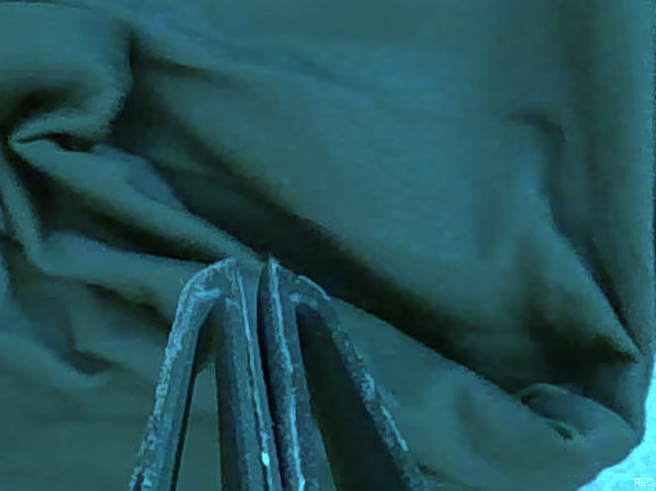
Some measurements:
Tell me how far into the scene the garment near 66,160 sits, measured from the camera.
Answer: 7.2 inches
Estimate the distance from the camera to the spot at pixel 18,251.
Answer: 7.6 inches
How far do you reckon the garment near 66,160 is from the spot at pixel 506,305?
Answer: 4.0 inches
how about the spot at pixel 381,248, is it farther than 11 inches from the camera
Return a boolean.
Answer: false
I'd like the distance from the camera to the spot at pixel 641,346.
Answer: 7.9 inches
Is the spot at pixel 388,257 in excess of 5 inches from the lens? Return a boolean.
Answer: true
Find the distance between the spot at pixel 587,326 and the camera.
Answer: 7.9 inches
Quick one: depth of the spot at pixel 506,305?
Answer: 8.0 inches
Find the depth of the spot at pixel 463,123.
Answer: 7.8 inches
